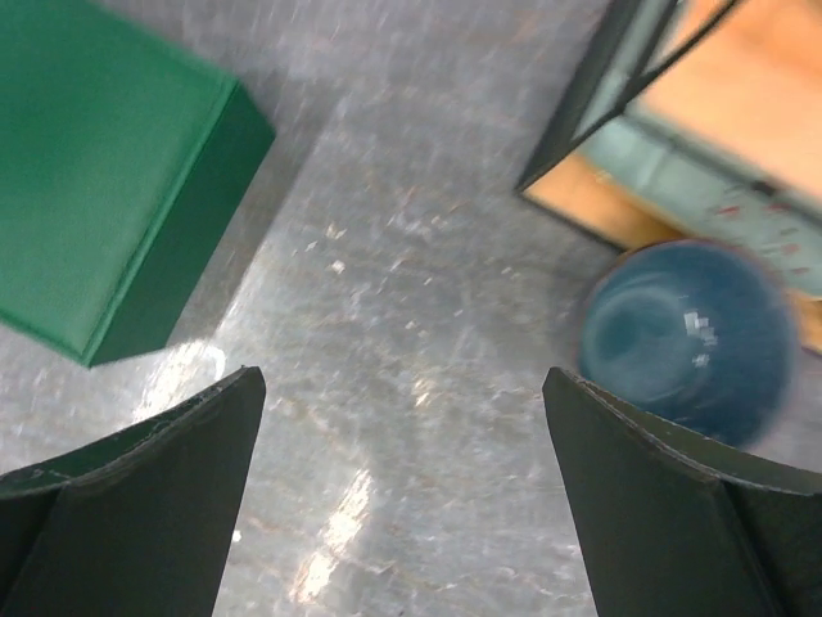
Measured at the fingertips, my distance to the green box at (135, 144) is 20.3 cm.
